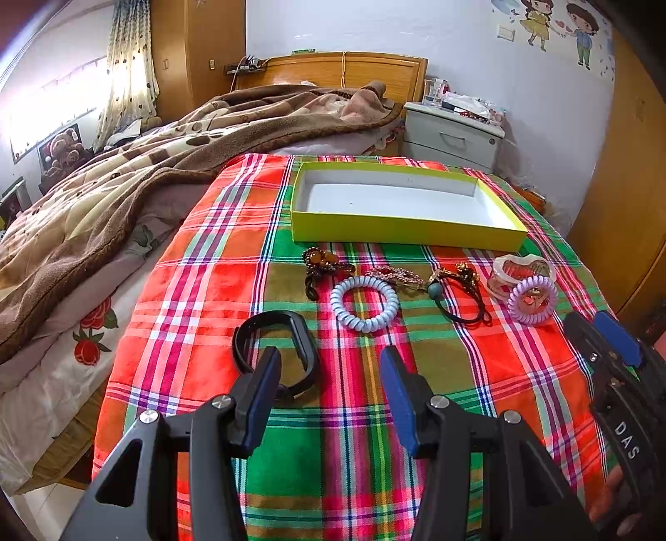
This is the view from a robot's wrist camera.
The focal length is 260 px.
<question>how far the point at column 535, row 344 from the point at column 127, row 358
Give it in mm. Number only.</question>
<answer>346</answer>
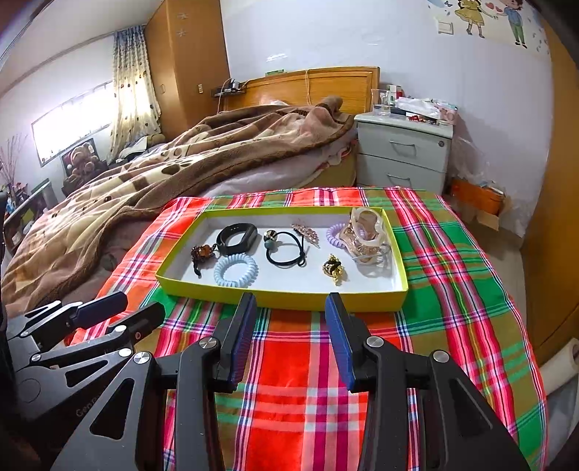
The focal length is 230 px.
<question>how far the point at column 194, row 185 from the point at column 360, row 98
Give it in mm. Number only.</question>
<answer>1033</answer>
